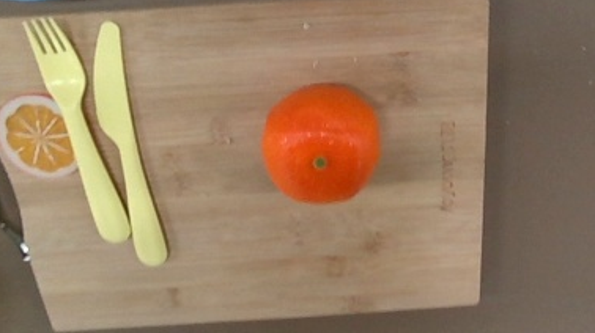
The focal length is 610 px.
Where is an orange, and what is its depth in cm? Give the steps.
Pixel: (321, 132)
Endpoints: (263, 142), (380, 142)
Span in the image = 380 - 263 = 117 px
True span ~ 6.9 cm
Depth = focal length * true span / span in the image = 610 * 6.9 / 117 = 36.0 cm
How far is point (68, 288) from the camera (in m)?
0.448
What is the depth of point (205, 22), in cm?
37.6
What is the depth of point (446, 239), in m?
0.449
